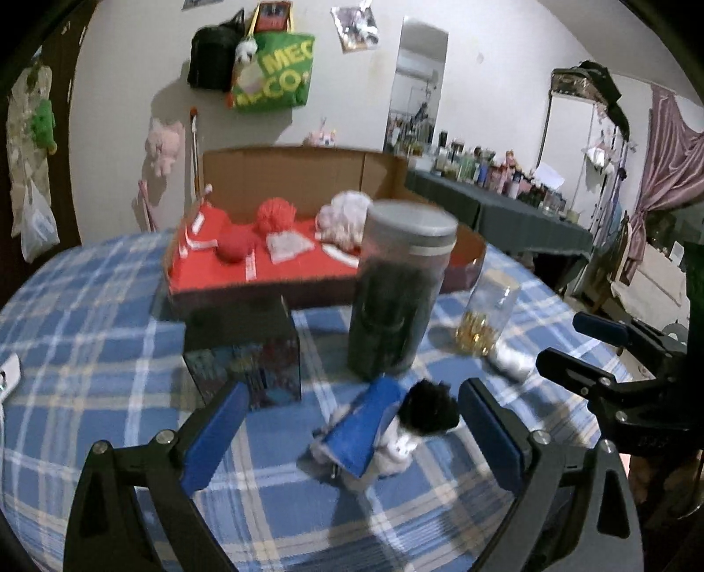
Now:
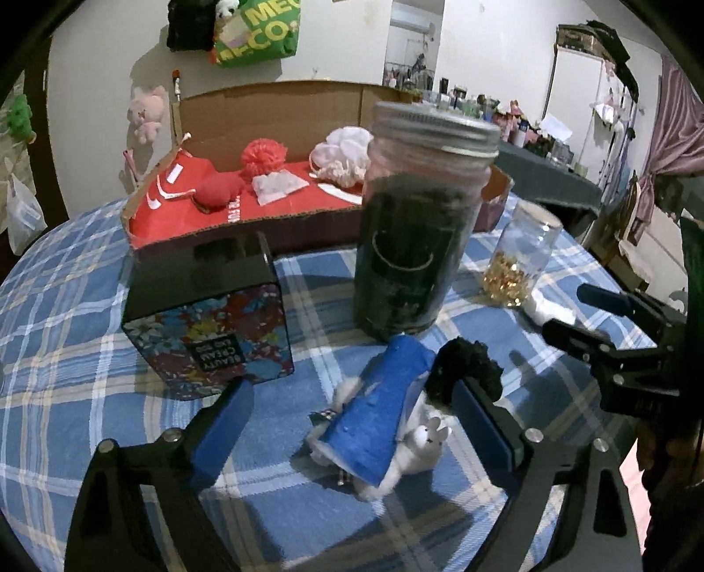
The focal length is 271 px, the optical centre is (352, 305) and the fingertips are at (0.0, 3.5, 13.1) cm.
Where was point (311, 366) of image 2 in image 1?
[314, 396]
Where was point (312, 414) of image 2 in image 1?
[314, 430]
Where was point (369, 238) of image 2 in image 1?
[360, 304]
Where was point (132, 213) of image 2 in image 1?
[170, 262]
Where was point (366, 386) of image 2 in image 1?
[354, 409]
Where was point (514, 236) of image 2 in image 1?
[480, 299]
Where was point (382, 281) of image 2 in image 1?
[368, 336]
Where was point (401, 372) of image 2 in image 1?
[380, 401]
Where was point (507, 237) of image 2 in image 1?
[475, 299]
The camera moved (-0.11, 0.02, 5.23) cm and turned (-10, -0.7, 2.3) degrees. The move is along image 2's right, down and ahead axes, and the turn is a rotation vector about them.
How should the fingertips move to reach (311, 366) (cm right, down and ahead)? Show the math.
Same point in image 1: (314, 396)
Lens distortion: too large to triangulate
Estimated depth ≈ 14.5 cm
Right of the camera ≈ -2.3 cm
Down from the camera ≈ 3.4 cm
From the fingertips = (right, down, depth) − fingertips = (-2.3, 3.4, 14.5) − (0.0, 3.5, 13.1) = (-2.3, -0.1, 1.4) cm
Would closing now pinch that exact spot? maybe
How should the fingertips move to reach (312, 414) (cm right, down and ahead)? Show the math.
Same point in image 1: (314, 430)
Lens distortion: too large to triangulate
Estimated depth ≈ 12.4 cm
Right of the camera ≈ -2.0 cm
Down from the camera ≈ 5.4 cm
From the fingertips = (right, down, depth) − fingertips = (-2.0, 5.4, 12.4) − (0.0, 3.5, 13.1) = (-2.0, 1.9, -0.7) cm
Would closing now pinch that exact spot? maybe
